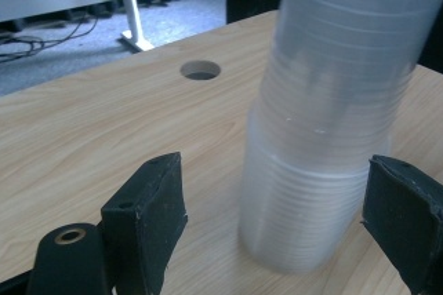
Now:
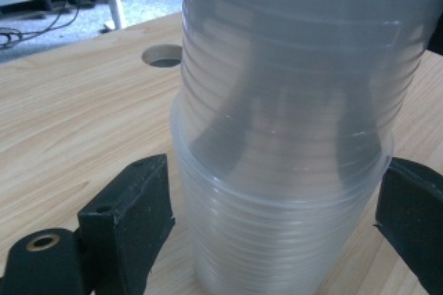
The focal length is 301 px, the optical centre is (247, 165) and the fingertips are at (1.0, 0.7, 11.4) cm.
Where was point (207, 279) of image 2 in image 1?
[251, 241]
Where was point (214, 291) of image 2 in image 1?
[257, 250]
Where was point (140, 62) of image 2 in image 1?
[179, 75]
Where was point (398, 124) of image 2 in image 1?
[397, 131]
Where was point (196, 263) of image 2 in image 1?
[240, 231]
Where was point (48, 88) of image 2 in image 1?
[107, 97]
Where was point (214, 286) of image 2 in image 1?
[258, 244]
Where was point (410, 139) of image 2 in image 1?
[408, 144]
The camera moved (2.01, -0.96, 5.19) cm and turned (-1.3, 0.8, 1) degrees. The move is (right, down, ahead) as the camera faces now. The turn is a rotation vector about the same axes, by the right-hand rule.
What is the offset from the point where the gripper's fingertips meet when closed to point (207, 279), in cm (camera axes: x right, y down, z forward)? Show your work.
In image 1: (251, 241)
Lens distortion: small
Without the rotation = (251, 241) rotated by (1.3, -0.8, -1) degrees = (248, 234)
Shift in y = 234 − 279 = -45 px
Pixels from centre = 234 − 165 = 69 px
Depth = (focal length × move down − pixels from centre × move ahead) / shift = (301 × (-0.96) − 69 × 5.19) / (-45) = (-288.96 − 358.11) / (-45) = -647.07 / (-45) = 14.4 cm
Right of the camera = (x − centre x) × depth / focal length = (207 − 247) × 14.4 / 301 = -1.9 cm
Down from the camera = (y − centre y) × depth / focal length = (279 − 165) × 14.4 / 301 = 5.5 cm
Offset = (right, down, depth) − fingertips = (-1.9, 5.5, 14.4) − (1.0, 0.7, 11.4) = (-2.9, 4.8, 3.0) cm
Would the fingertips close on that exact spot? no
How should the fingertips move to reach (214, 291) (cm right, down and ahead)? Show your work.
In image 1: (257, 250)
Lens distortion: small
Without the rotation = (257, 250) rotated by (1.3, -0.8, -1) degrees = (254, 242)
Shift in y = 242 − 291 = -49 px
Pixels from centre = 242 − 165 = 77 px
Depth = (focal length × move down − pixels from centre × move ahead) / shift = (301 × (-0.96) − 77 × 5.19) / (-49) = (-288.96 − 399.63) / (-49) = -688.59 / (-49) = 14.1 cm
Right of the camera = (x − centre x) × depth / focal length = (214 − 247) × 14.1 / 301 = -1.5 cm
Down from the camera = (y − centre y) × depth / focal length = (291 − 165) × 14.1 / 301 = 5.9 cm
Offset = (right, down, depth) − fingertips = (-1.5, 5.9, 14.1) − (1.0, 0.7, 11.4) = (-2.5, 5.2, 2.7) cm
Would the fingertips close on that exact spot? no
